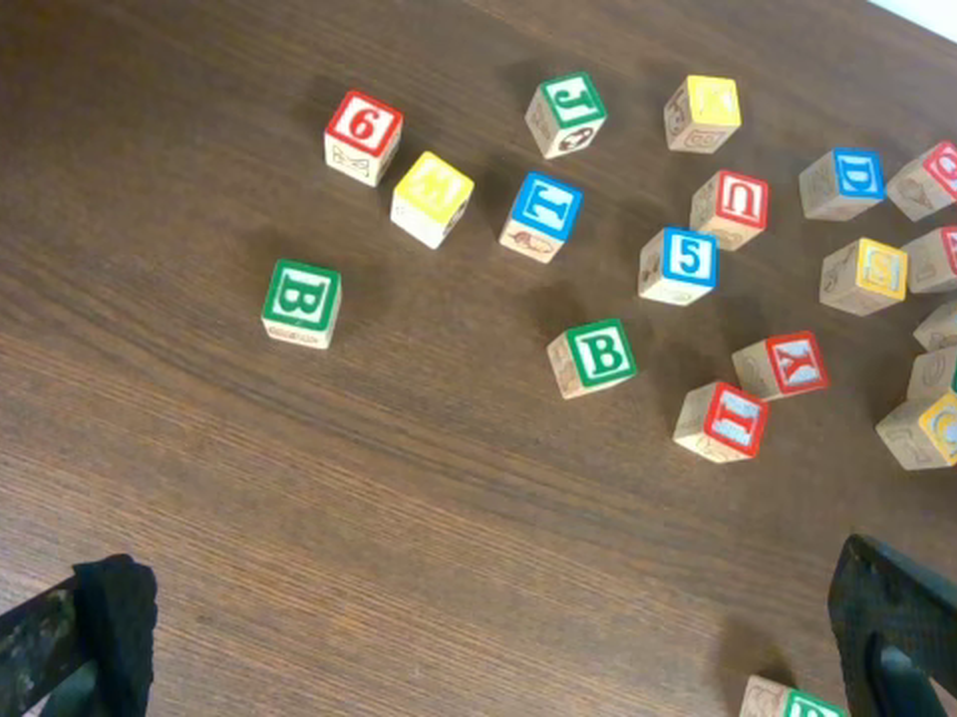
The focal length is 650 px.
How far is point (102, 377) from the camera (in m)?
0.303
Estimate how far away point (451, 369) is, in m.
0.334
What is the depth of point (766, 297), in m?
0.378
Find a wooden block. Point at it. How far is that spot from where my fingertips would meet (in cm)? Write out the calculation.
Where the fingertips would meet: pixel (466, 589), depth ≈ 9.5 cm
Wooden block: pixel (864, 269), depth ≈ 35.7 cm
Ahead = object depth − fingertip depth = 35.7 − 9.5 = 26.2 cm
Right of the fingertips ≈ 21.8 cm
Down from the fingertips ≈ -8.4 cm
Straight-line distance = √(ahead² + right² + down²) = √(26.2² + 21.8² + (-8.4)²) = 35.1 cm
